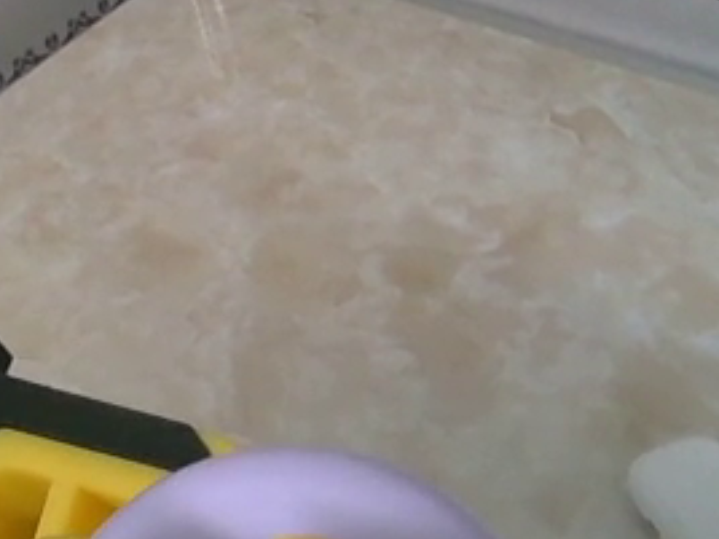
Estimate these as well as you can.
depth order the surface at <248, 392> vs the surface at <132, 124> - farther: the surface at <132, 124>
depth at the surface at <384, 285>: 0.569 m
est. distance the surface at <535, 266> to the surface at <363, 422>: 0.127 m
